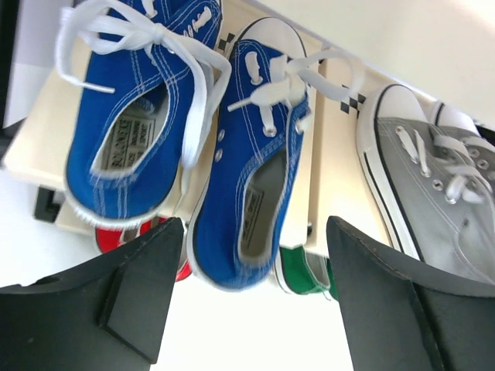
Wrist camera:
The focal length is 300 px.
To bring the tool in line with the blue shoe at (233, 239), nudge it left.
The depth of the blue shoe at (233, 239) is 178 millimeters.
